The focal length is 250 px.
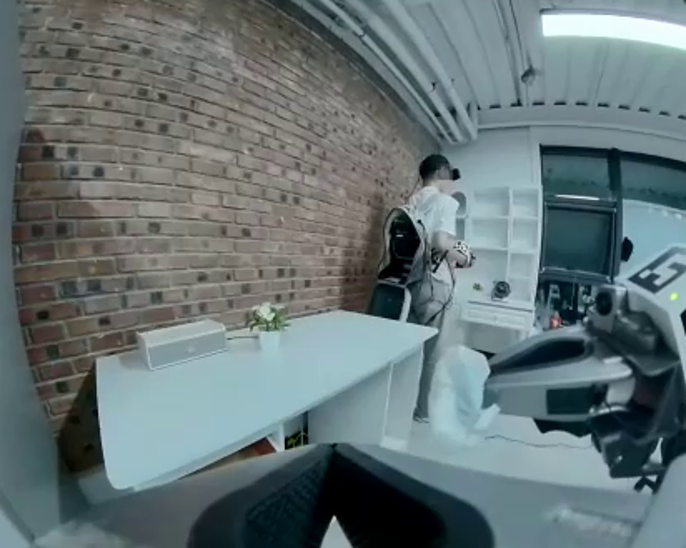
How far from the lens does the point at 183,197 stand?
2.577ft

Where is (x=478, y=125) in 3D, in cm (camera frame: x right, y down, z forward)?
(154.3, -172.8, 257.5)

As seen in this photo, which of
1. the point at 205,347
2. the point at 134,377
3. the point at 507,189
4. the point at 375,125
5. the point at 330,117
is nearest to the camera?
the point at 134,377

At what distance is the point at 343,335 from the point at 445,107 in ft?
7.500

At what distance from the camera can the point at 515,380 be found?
0.133 m

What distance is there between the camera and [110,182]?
0.588 m

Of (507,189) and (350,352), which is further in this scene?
(507,189)

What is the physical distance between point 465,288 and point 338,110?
6.656 feet

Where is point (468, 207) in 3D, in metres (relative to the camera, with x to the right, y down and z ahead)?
(1.298, -0.715, 2.497)

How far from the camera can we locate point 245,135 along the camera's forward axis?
962 mm

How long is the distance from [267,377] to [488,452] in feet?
4.707

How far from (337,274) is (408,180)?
1264mm

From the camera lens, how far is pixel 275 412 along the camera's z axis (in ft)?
1.415

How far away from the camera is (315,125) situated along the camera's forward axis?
1.269 m

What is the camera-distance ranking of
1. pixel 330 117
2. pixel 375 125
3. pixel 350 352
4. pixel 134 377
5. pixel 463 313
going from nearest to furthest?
pixel 134 377 < pixel 350 352 < pixel 330 117 < pixel 375 125 < pixel 463 313

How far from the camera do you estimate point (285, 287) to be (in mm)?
1176

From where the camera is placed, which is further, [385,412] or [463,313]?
[463,313]

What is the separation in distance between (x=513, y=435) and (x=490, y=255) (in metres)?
1.709

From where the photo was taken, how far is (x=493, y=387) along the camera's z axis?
0.444ft

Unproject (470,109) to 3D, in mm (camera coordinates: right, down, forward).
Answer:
(1421, -1877, 2495)

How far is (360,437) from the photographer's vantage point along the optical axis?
96.4cm

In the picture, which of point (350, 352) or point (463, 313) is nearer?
point (350, 352)

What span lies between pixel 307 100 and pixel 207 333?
1235 millimetres
